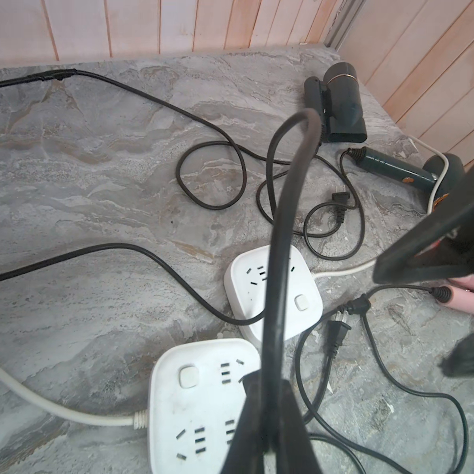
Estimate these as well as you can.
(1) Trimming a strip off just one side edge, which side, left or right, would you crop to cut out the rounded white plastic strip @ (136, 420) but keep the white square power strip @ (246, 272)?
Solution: left
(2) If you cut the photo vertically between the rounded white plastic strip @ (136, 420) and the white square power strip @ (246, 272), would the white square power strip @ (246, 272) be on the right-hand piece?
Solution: yes
